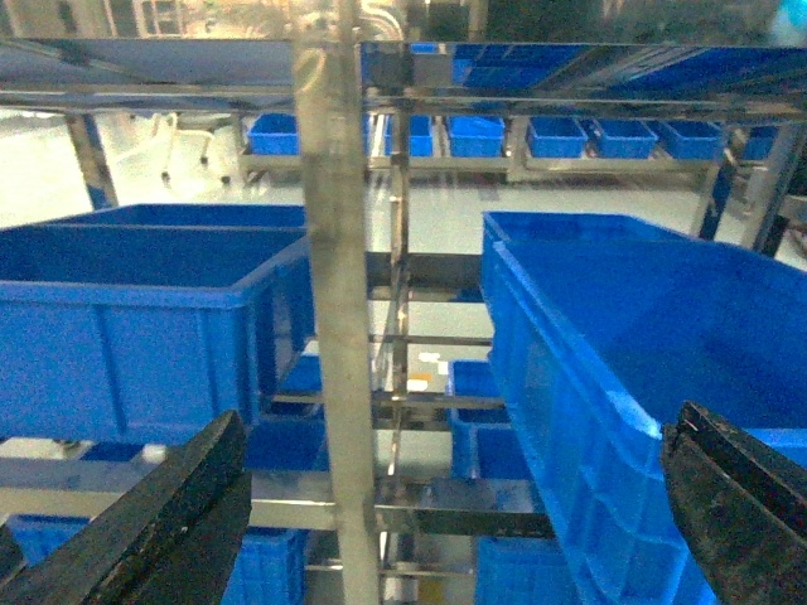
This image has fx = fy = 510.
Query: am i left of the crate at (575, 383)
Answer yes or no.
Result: yes
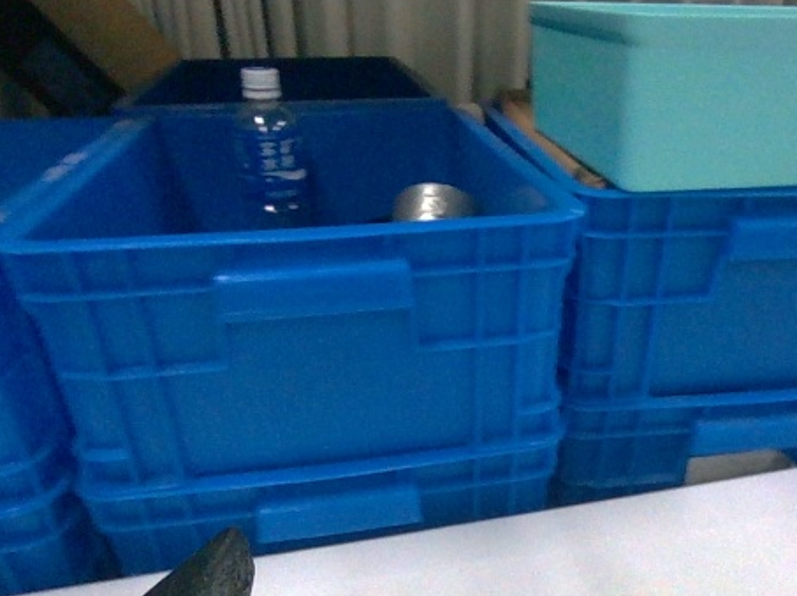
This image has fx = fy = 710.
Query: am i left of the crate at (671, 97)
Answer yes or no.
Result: yes
